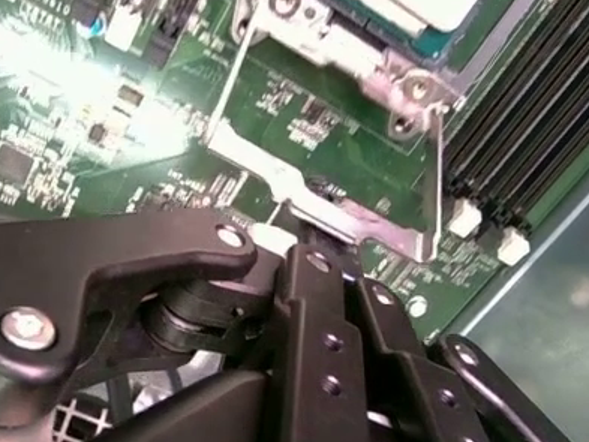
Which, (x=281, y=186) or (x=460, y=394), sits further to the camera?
(x=281, y=186)

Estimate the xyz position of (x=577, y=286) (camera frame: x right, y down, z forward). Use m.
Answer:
(0.086, 0.020, 0.184)

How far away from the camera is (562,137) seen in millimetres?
193

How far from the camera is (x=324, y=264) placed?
0.405 ft

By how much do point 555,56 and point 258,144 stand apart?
0.09 metres

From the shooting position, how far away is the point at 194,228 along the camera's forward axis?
109 mm

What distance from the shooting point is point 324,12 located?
0.17 m

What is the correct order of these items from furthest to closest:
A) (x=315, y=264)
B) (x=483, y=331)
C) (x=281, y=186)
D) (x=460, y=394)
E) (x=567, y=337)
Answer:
(x=483, y=331) → (x=567, y=337) → (x=281, y=186) → (x=315, y=264) → (x=460, y=394)

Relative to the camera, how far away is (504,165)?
0.639ft

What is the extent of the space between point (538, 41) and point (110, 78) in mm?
126

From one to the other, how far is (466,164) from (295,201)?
0.233 feet

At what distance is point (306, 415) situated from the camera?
0.07m

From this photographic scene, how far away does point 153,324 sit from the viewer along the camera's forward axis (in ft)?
0.35

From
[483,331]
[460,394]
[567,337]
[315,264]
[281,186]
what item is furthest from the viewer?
[483,331]

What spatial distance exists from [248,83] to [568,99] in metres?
0.10

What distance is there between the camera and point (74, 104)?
0.592 ft

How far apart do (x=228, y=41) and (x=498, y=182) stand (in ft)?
0.31

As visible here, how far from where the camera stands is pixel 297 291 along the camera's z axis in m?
0.10

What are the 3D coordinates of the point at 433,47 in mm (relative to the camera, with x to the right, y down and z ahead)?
(39, -49, 174)

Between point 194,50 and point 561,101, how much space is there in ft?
0.37

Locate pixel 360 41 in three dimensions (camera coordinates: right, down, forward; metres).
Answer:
(0.018, -0.051, 0.173)

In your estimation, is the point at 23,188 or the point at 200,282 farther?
the point at 23,188

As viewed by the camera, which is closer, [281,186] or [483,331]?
[281,186]
